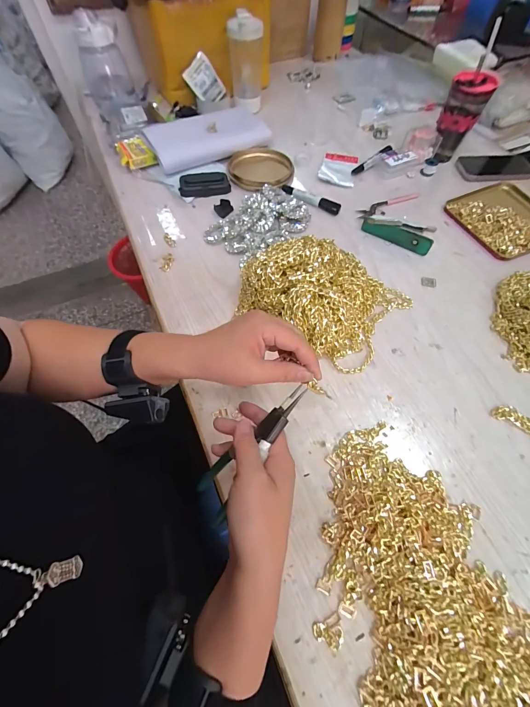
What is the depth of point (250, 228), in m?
0.583
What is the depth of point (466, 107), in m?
0.621
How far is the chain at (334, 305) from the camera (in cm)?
48.2
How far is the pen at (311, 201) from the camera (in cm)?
63.6
